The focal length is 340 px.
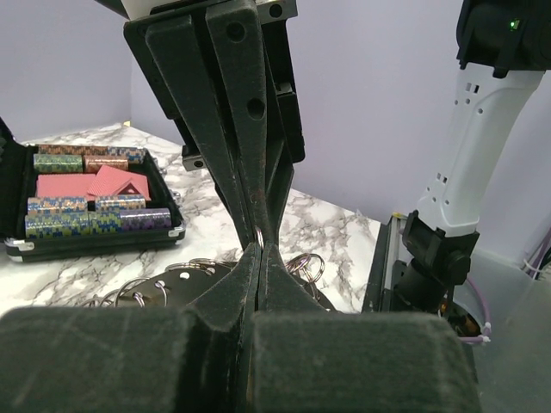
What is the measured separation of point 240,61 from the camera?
0.480ft

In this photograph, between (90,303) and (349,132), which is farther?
(349,132)

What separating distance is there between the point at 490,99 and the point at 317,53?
445mm

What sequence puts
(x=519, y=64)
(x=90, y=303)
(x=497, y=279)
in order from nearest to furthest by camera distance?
(x=519, y=64), (x=90, y=303), (x=497, y=279)

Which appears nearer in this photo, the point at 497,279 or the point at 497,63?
the point at 497,63

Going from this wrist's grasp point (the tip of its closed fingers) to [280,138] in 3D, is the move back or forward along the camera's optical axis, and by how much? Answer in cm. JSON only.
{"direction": "forward", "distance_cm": 4.5}

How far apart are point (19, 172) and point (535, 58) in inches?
25.51

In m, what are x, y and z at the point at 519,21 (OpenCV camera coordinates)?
(0.213, -0.167, 0.295)

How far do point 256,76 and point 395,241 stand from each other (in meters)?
0.60

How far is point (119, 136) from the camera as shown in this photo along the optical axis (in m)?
0.81

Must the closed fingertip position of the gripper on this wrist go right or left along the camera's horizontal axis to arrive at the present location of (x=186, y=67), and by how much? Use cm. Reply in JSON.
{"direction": "left", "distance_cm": 3.4}

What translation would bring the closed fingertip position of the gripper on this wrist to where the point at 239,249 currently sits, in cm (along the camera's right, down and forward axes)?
(-5.3, 4.3, 37.7)

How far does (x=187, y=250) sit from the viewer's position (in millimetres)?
492

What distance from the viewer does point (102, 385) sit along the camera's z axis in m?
0.03

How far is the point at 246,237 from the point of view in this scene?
16.0 cm

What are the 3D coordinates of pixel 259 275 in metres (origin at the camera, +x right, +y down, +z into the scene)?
(-0.006, 0.020, 0.106)

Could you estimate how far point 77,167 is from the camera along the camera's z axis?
555 mm

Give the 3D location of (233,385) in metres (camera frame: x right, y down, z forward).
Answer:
(-0.008, 0.031, 0.060)

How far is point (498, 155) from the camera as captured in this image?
0.37m

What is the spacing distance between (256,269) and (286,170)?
107 millimetres

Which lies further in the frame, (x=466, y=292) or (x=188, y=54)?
(x=466, y=292)

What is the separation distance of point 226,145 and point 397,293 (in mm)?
438

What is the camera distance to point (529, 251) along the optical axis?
69.1cm

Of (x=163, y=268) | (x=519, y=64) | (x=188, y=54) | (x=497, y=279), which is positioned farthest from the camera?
(x=497, y=279)

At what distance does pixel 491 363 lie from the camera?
0.44 metres

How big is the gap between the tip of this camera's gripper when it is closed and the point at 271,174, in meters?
0.05

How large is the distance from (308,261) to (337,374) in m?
0.52
